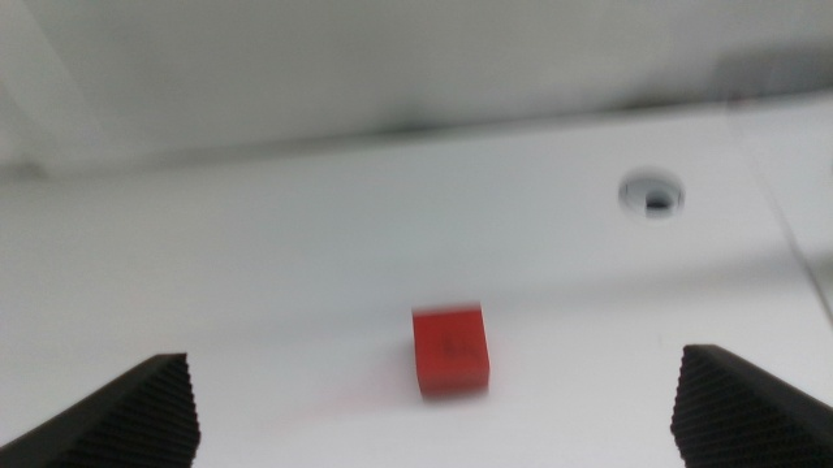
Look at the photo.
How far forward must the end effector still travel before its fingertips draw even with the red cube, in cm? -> 25.6 cm
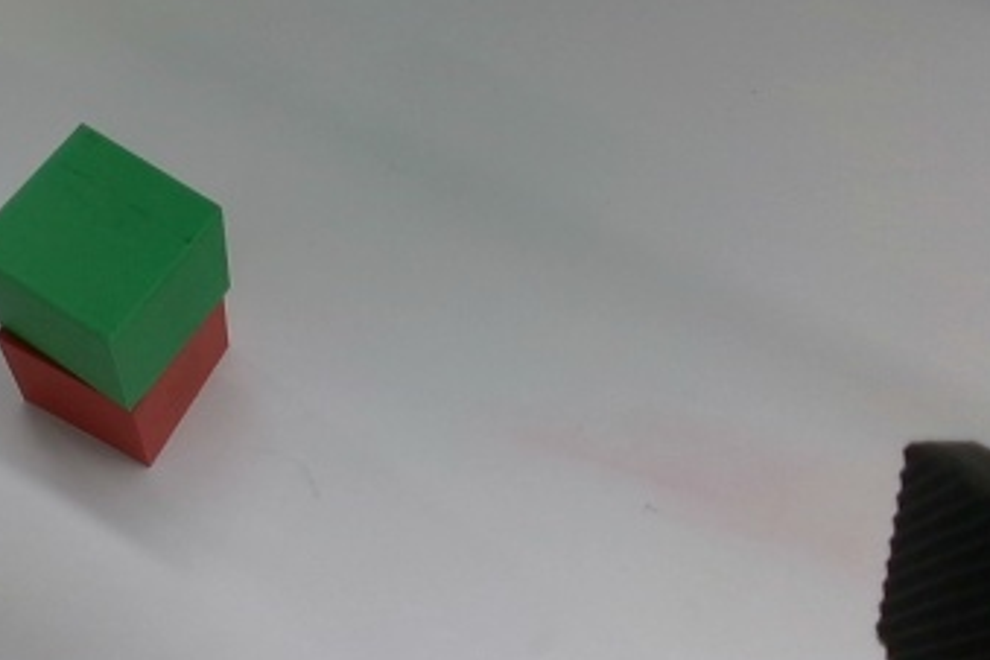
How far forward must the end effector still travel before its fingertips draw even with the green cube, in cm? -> 23.5 cm
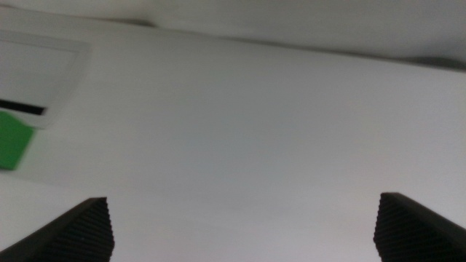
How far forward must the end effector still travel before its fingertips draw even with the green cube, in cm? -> 25.4 cm
